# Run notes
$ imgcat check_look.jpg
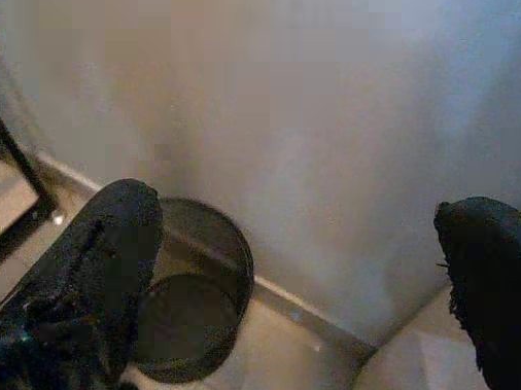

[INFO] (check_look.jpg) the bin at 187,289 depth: 0.846 m
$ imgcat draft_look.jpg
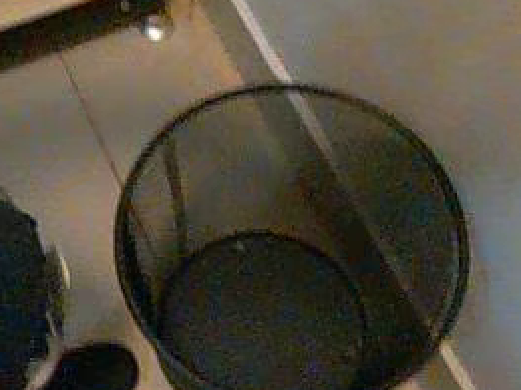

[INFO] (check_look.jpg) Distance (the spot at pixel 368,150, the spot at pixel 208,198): 0.340 m
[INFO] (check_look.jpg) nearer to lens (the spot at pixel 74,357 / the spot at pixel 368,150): The spot at pixel 74,357
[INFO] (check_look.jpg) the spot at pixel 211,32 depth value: 0.420 m
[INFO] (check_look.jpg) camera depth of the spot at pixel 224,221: 0.698 m
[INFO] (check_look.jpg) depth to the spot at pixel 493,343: 0.081 m
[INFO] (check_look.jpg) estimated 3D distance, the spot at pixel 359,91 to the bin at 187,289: 0.594 m
